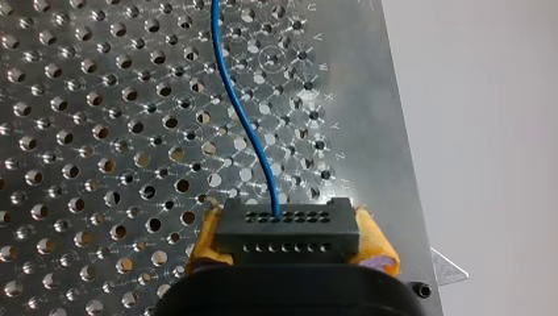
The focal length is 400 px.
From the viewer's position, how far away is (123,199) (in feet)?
0.775

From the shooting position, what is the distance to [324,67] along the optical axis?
0.263 meters

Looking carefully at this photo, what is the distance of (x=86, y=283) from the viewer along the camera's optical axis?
23.0 cm

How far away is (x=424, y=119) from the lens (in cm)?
28.2

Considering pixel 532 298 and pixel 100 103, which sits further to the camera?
pixel 532 298

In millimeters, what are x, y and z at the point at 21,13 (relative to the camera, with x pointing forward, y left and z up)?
(233, 153, 92)

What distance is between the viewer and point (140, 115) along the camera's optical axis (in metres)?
0.241

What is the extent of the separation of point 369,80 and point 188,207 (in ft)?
0.475

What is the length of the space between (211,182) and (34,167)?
100mm

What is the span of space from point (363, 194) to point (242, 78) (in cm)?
10.9

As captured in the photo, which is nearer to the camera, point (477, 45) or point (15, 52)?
point (15, 52)

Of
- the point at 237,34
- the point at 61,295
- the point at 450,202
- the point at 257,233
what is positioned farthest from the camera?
the point at 450,202

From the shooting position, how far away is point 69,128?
23.4cm

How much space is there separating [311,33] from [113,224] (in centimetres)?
17.3

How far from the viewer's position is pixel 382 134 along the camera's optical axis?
0.877 feet

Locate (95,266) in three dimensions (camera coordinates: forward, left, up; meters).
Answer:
(0.231, 0.108, -0.057)

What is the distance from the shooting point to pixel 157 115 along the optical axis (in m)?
0.242

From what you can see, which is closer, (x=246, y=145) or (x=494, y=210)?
(x=246, y=145)

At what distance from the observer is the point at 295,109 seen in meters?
0.258

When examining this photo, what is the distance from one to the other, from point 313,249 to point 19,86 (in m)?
0.214

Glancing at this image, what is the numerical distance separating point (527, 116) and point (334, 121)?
154 millimetres

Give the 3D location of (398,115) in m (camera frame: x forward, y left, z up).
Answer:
(0.270, -0.080, 0.037)

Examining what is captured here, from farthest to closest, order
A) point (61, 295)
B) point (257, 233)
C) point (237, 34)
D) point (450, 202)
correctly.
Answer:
point (450, 202)
point (237, 34)
point (61, 295)
point (257, 233)
